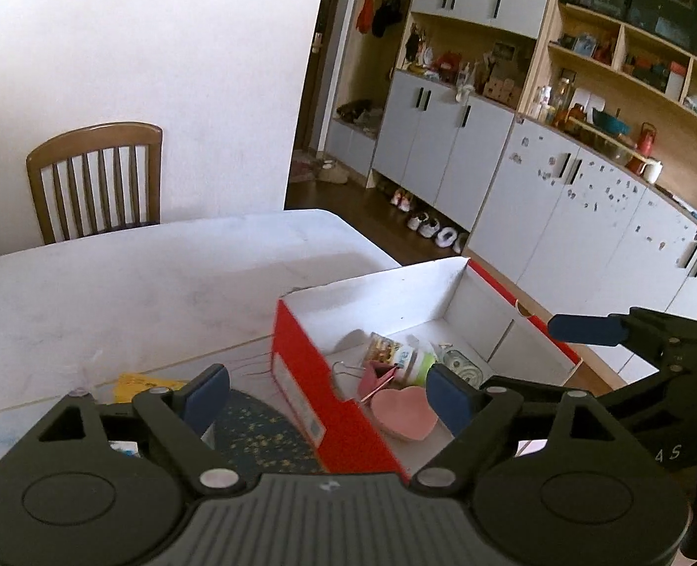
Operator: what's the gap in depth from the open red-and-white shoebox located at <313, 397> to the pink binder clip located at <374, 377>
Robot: 51 mm.
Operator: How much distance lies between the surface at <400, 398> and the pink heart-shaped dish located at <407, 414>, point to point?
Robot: 20 mm.
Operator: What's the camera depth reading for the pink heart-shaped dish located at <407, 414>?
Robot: 361 mm.
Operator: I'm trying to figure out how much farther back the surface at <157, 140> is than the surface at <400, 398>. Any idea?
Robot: 596 mm.
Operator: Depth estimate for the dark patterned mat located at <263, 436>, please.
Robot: 329 mm.
